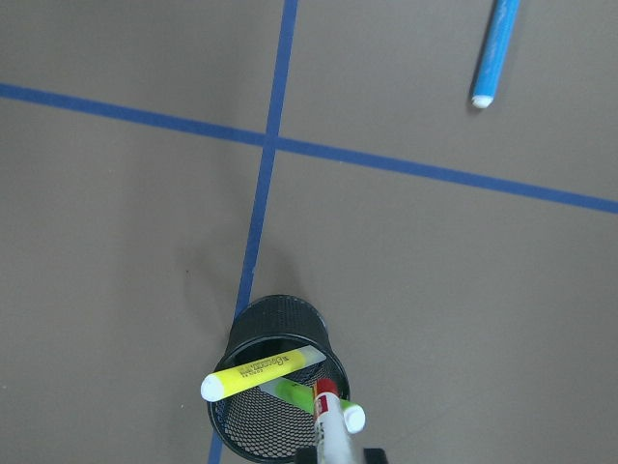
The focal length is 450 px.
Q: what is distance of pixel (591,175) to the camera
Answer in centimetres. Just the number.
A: 37.1
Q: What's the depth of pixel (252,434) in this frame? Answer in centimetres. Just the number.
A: 30.7
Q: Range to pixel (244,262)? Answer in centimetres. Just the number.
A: 36.5
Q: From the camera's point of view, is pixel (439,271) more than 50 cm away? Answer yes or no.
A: no
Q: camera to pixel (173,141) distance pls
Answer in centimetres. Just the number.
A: 34.7
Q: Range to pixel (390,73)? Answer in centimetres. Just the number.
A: 34.8
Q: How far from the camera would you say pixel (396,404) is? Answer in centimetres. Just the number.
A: 39.2
